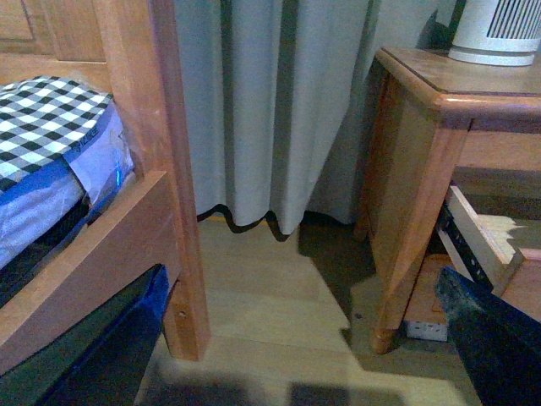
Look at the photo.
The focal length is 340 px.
1. How much do the fingers need to go left or right to get in line with the drawer at <499, 247>? No need to be exact.
Estimate: 22 cm right.
2. What is the projected distance from the fingertips to the drawer at <499, 247> along the approach direction? No need to be exact.
19 cm from the fingertips.
